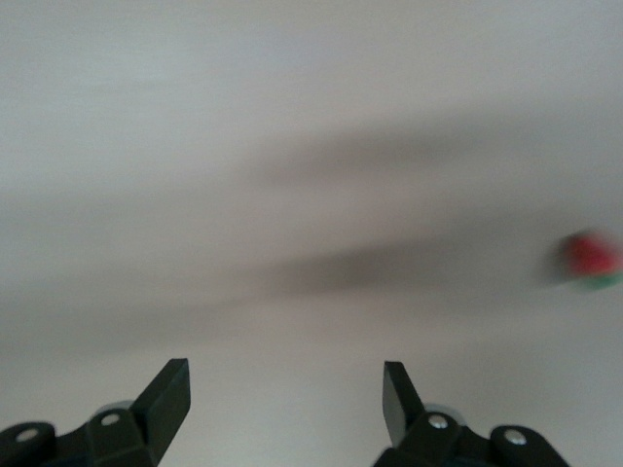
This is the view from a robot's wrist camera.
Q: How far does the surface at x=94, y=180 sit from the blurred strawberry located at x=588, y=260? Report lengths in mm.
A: About 336 millimetres
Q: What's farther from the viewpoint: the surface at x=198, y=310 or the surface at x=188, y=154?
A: The surface at x=198, y=310
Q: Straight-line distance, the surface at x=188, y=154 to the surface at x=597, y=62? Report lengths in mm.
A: About 263 millimetres
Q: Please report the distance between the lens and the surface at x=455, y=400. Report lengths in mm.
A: About 315 millimetres
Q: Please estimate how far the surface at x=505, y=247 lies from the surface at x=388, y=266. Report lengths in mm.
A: About 86 millimetres
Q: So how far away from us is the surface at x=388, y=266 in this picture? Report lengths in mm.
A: About 274 millimetres
